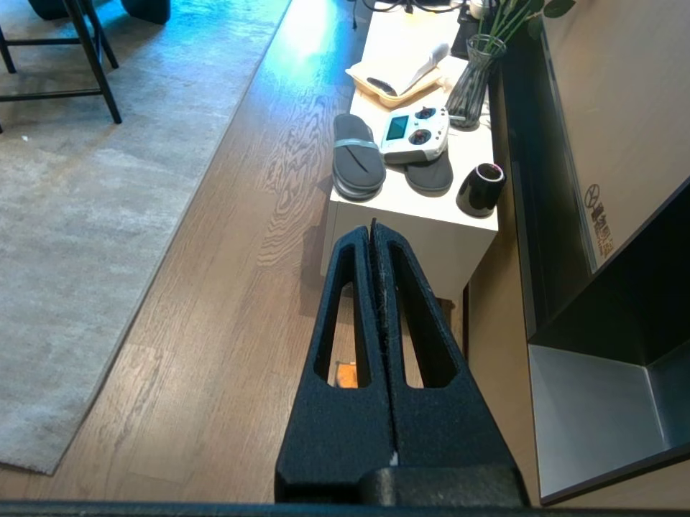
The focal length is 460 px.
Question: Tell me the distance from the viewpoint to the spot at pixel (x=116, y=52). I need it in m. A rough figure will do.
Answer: 1.95m

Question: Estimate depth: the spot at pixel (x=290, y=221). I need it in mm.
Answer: 1518mm

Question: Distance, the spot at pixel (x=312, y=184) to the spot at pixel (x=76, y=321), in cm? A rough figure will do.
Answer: 86cm

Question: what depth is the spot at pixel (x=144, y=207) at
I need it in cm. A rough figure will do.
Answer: 147cm

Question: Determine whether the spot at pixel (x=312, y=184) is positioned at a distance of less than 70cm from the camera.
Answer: no

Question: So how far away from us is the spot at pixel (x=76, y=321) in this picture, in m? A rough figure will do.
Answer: 1.21m

